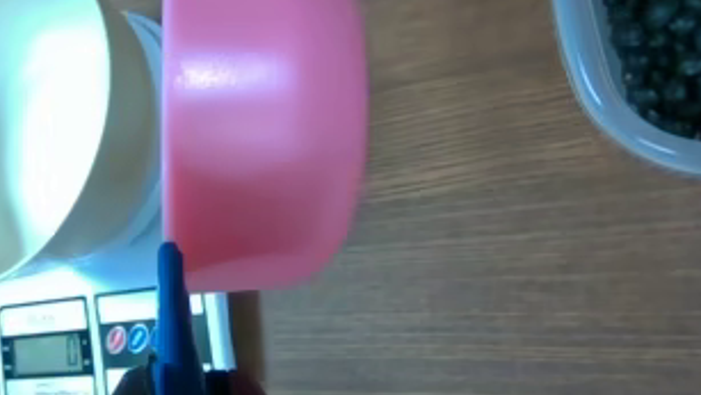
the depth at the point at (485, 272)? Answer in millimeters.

331

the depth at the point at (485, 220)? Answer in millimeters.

333

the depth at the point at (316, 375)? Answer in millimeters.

352

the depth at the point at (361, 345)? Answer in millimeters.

346

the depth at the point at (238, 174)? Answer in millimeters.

110

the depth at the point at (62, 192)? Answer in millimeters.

372

